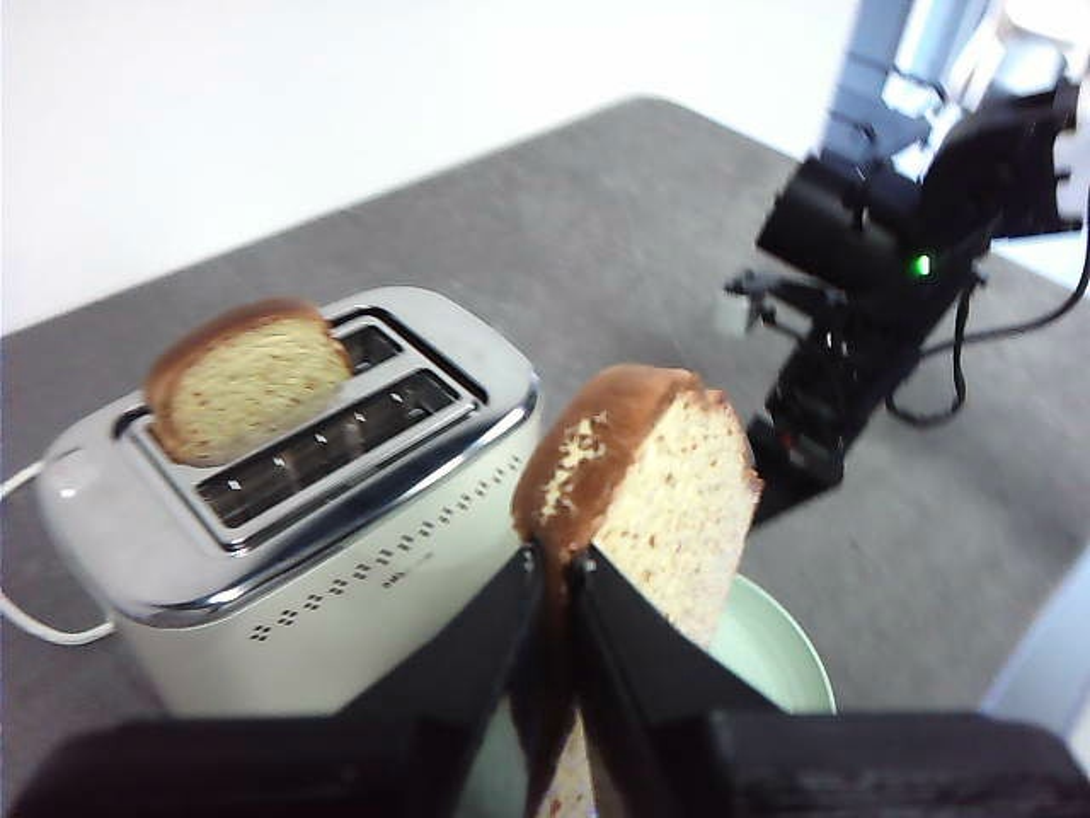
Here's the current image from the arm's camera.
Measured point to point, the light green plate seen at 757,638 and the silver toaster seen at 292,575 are 12.2 inches apart.
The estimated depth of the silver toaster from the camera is 14.2 inches.
